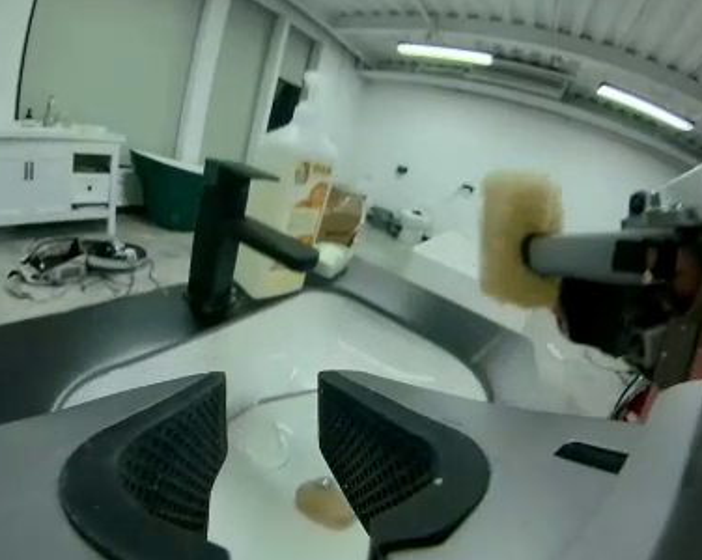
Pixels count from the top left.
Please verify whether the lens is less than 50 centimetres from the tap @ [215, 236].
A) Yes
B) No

A

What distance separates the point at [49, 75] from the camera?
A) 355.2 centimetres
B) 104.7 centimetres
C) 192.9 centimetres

B

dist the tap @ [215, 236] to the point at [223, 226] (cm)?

1.4 centimetres

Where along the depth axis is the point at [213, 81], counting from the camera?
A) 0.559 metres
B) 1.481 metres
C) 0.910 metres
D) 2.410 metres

D

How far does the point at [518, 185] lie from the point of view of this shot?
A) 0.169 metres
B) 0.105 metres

A

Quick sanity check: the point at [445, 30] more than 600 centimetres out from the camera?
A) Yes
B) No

B

